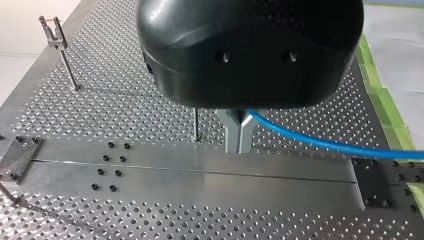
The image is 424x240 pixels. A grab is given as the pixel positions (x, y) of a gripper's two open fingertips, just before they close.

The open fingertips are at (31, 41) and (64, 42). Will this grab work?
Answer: No

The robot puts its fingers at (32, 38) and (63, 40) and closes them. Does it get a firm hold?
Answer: No

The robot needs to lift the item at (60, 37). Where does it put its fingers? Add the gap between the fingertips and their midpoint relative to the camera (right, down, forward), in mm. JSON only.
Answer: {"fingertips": [[40, 38], [63, 23]], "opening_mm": 59, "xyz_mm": [-305, -185, 571]}

